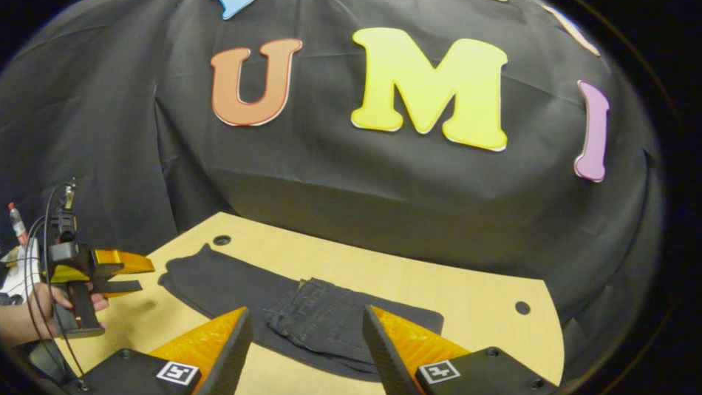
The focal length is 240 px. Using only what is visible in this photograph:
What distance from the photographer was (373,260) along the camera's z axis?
613 mm

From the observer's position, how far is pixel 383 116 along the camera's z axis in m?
0.506

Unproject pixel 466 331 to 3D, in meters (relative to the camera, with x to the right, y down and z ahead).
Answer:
(0.262, 0.302, 0.380)

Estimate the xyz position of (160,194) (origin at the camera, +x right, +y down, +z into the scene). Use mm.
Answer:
(-694, -31, 664)

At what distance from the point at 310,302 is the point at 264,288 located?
4.83 inches

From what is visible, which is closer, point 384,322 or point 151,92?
point 384,322

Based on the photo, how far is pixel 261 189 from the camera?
643 mm

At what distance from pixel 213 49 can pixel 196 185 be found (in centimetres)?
55.6

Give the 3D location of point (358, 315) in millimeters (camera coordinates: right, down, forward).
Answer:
(23, 241, 381)

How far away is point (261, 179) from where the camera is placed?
625 mm

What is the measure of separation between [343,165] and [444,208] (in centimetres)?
26.8

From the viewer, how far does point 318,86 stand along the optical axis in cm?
52.4

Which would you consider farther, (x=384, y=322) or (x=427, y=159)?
(x=427, y=159)

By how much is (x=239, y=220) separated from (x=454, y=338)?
2.491ft

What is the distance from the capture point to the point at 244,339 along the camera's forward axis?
0.101m

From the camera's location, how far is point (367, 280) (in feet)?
1.740

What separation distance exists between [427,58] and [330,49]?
0.770ft

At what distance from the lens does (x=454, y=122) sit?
0.461 meters

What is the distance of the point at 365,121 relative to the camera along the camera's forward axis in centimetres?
52.1

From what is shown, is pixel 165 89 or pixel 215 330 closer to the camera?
pixel 215 330

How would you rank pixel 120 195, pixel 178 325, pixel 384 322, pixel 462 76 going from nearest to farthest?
pixel 384 322, pixel 178 325, pixel 462 76, pixel 120 195

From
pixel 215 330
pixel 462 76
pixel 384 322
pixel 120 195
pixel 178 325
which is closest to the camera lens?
pixel 215 330

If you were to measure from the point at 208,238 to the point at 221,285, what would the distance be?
0.820 feet
